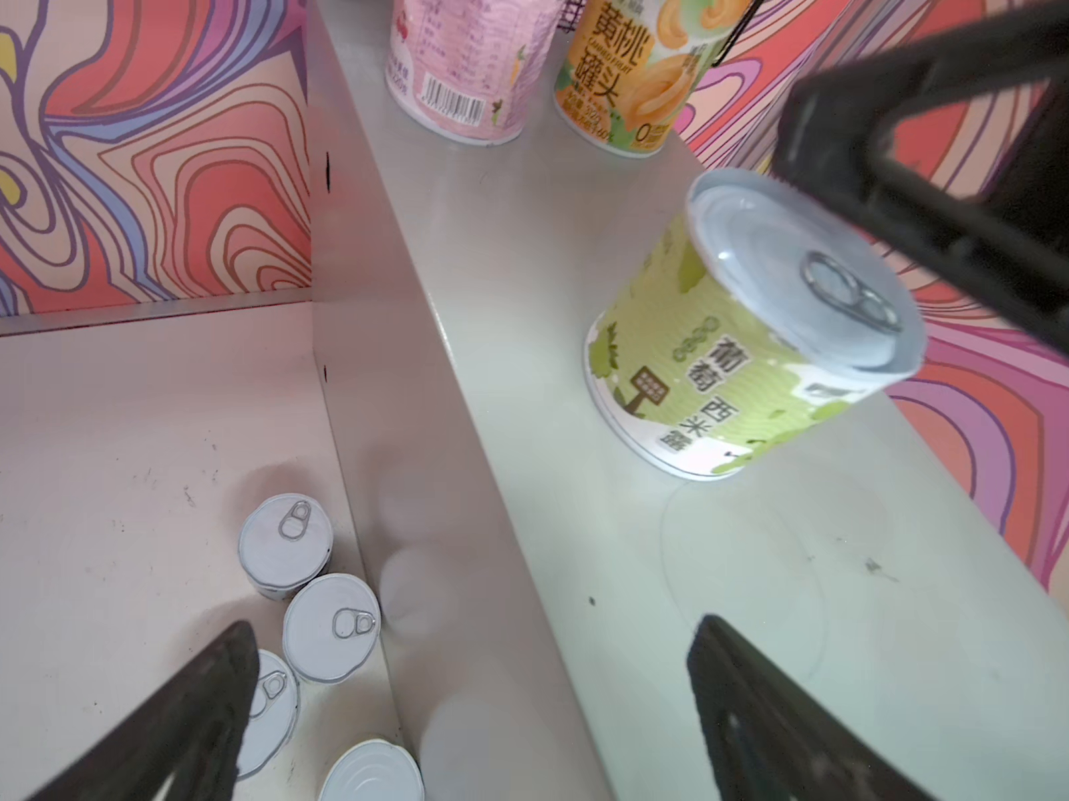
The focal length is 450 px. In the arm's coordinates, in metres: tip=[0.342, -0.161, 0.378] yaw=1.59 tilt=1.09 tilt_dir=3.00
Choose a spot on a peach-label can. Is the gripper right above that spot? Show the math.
Peach-label can: at (625, 75)
Going straight down, the gripper lands at: (345, 707)
Gap right in the image ≈ 0.077 m
Gap up in the image ≈ 0.240 m
Image right, in the arm's axes = (cos(yaw), sin(yaw)) = (cos(1.59), sin(1.59)) = (-0.019, 1.000)
Image up, in the arm's axes = (-sin(yaw), cos(yaw)) = (-1.000, -0.019)
Move = gap right × image right + gap up × image up = 0.077 × (-0.019, 1.000) + 0.240 × (-1.000, -0.019) = (-0.241, 0.072) m
Target = tip + move = (0.342, -0.161) + (-0.241, 0.072) = (0.101, -0.089) m
Distance to move = √((-0.241)² + 0.072²) = 0.252 m
Lined up (within 0.02 m)? 0.252 ≥ 0.02, so no
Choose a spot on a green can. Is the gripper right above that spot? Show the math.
Green can: at (749, 348)
Going straight down, the gripper lands at: (345, 707)
Gap right in the image ≈ 0.066 m
Gap up in the image ≈ 0.062 m
Image right, in the arm's axes = (cos(yaw), sin(yaw)) = (cos(1.59), sin(1.59)) = (-0.019, 1.000)
Image up, in the arm's axes = (-sin(yaw), cos(yaw)) = (-1.000, -0.019)
Move = gap right × image right + gap up × image up = 0.066 × (-0.019, 1.000) + 0.062 × (-1.000, -0.019) = (-0.063, 0.065) m
Target = tip + move = (0.342, -0.161) + (-0.063, 0.065) = (0.279, -0.096) m
Distance to move = √((-0.063)² + 0.065²) = 0.091 m
Lined up (within 0.02 m)? 0.091 ≥ 0.02, so no
